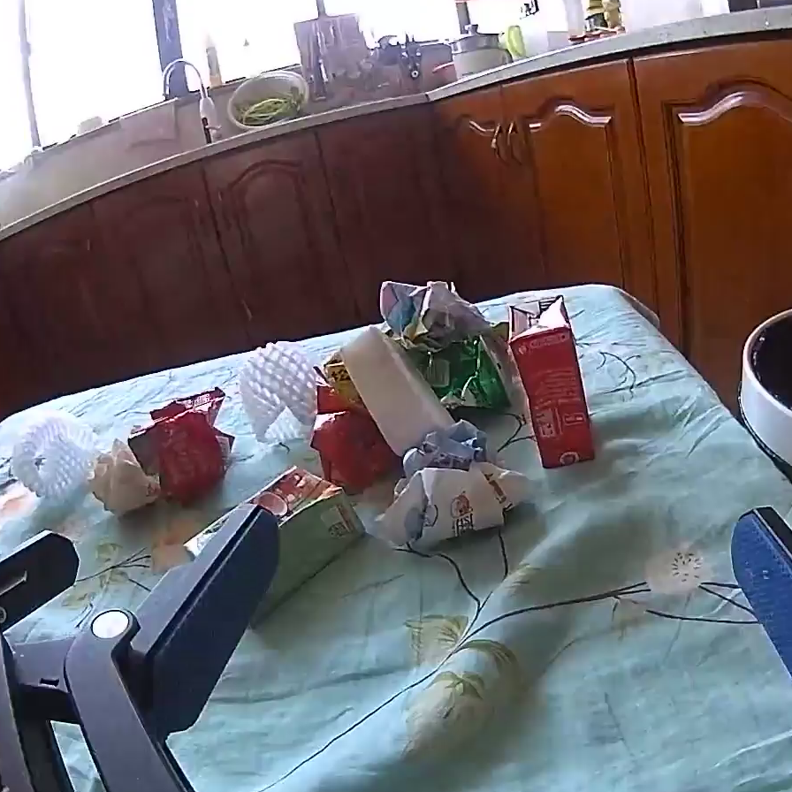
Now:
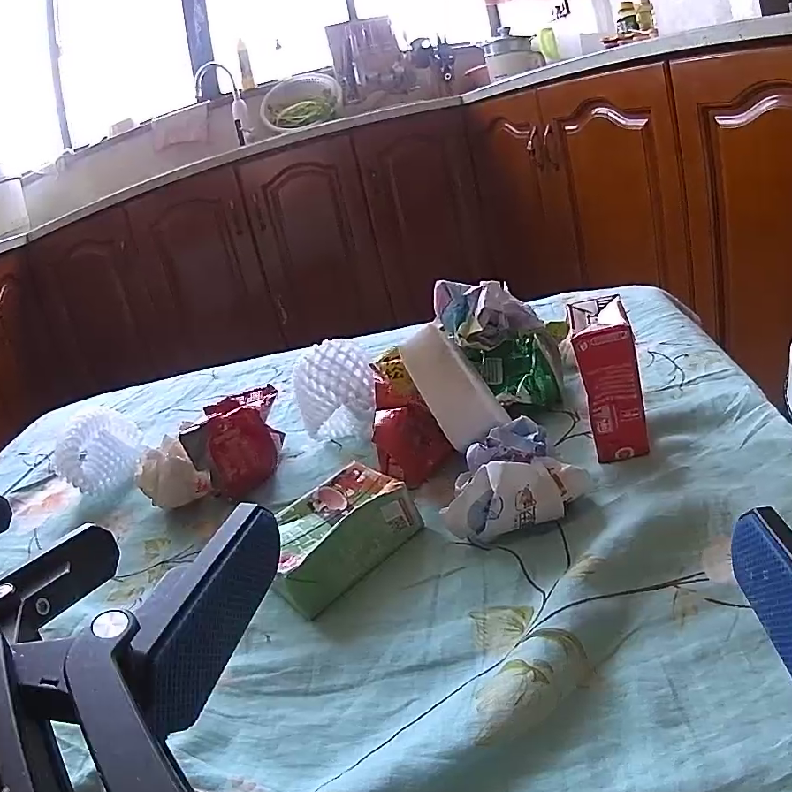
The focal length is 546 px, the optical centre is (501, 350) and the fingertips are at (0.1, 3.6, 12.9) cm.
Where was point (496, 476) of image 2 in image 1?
[431, 483]
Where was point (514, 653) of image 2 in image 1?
[446, 665]
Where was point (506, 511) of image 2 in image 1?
[442, 519]
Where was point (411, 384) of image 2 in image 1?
[353, 388]
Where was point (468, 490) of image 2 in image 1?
[404, 496]
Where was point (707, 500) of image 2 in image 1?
[653, 508]
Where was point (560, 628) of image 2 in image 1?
[493, 640]
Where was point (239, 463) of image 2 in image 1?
[188, 467]
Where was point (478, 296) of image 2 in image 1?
[423, 297]
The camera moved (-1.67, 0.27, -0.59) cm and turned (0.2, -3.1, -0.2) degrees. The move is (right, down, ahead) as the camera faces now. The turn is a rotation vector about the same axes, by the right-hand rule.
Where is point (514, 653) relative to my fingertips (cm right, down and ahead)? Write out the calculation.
Same point in image 1: (446, 665)
Lens distortion: too large to triangulate
Depth by eye ~ 18.7 cm
Right of the camera ~ 0.5 cm
Down from the camera ~ 11.7 cm
From the fingertips = (right, down, depth) - fingertips = (0.5, 11.7, 18.7) - (0.1, 3.6, 12.9) = (0.4, 8.1, 5.8) cm
Between the fingers? no
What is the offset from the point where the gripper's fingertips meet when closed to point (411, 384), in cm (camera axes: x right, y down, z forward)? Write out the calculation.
Same point in image 1: (353, 388)
Lens distortion: too large to triangulate
Depth by eye ~ 32.6 cm
Right of the camera = (x - centre x) * depth / focal length = (411 - 501) * 32.6 / 546 = -5.4 cm
Down from the camera = (y - centre y) * depth / focal length = (384 - 350) * 32.6 / 546 = 2.0 cm
From the fingertips = (right, down, depth) - fingertips = (-5.4, 2.0, 32.6) - (0.1, 3.6, 12.9) = (-5.5, -1.6, 19.7) cm
Between the fingers? no
